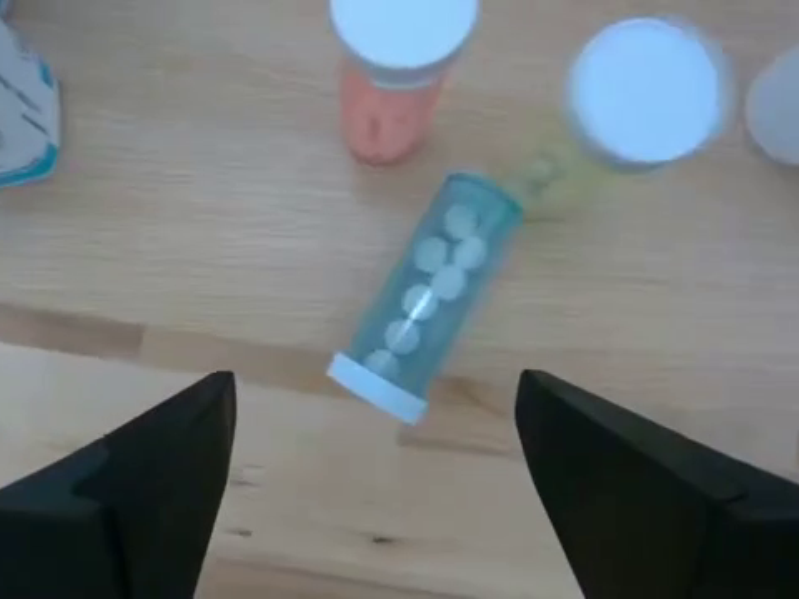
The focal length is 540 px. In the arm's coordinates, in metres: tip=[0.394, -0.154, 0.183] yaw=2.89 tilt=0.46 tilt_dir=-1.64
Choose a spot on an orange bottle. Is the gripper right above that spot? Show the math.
Orange bottle: pixel (401, 35)
Spot straight below the gripper: (381, 391)
Error right in the image ~ 0.003 m
Error up in the image ~ 0.067 m
Image right, in the arm's axes = (cos(yaw), sin(yaw)) = (cos(2.89), sin(2.89)) = (-0.969, 0.249)
Image up, in the arm's axes = (-sin(yaw), cos(yaw)) = (-0.249, -0.969)
Move = error right * image right + error up * image up = 0.003 * (-0.969, 0.249) + 0.067 * (-0.249, -0.969) = (-0.020, -0.064) m
Target = tip + move = (0.394, -0.154) + (-0.020, -0.064) = (0.374, -0.218) m
Distance to move = sqrt((-0.020)**2 + (-0.064)**2) = 0.067 m
Lined up (within 0.02 m)? 0.067 >= 0.02, so no
